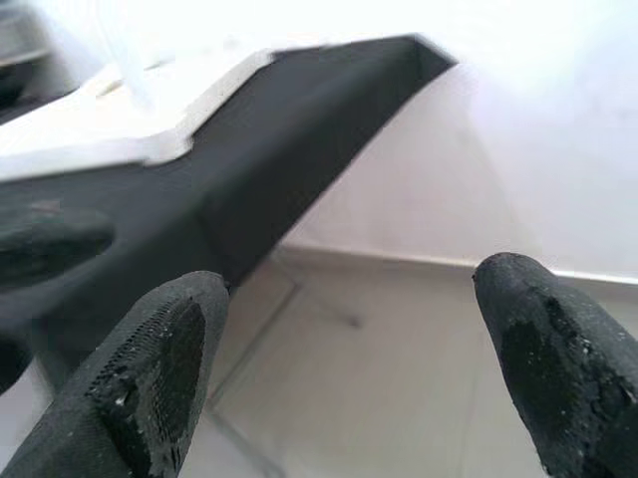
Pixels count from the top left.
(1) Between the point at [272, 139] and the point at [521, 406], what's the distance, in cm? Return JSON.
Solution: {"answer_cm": 41.4}
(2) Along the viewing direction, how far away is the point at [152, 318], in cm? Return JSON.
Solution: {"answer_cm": 7.3}
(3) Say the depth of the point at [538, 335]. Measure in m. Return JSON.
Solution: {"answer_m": 0.073}
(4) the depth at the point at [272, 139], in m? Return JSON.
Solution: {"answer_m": 0.457}
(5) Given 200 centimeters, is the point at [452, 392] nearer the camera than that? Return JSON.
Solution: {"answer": true}
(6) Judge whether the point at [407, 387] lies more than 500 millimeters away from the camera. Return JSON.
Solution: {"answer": true}
